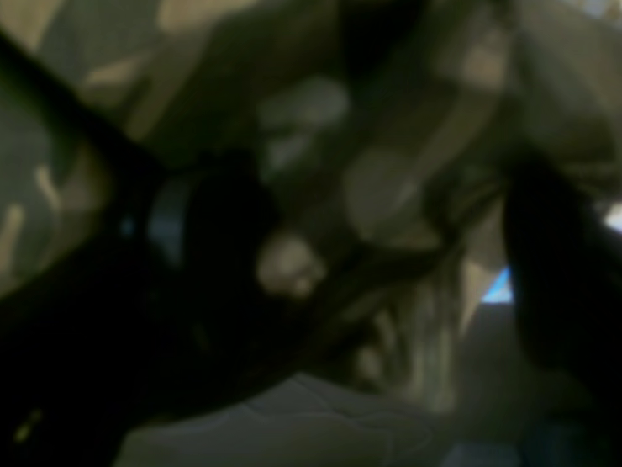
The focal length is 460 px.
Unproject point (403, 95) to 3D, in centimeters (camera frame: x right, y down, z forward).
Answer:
(2.0, -3.0, 9.8)

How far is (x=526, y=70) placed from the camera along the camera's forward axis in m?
0.09

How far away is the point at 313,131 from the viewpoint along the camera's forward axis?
102 mm

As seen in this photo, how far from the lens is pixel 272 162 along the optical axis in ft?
0.35

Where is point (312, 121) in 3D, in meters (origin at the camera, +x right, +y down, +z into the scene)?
(0.001, -0.025, 0.101)

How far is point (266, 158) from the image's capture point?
106 mm

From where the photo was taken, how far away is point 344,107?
100mm

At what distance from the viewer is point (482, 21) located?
0.09 m

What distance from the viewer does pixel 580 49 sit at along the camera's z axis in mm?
95

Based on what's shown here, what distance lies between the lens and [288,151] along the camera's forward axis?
0.10 metres

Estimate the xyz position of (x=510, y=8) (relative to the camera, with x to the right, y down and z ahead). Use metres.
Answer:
(0.042, -0.047, 0.090)

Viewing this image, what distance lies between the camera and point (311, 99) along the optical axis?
10.0 cm
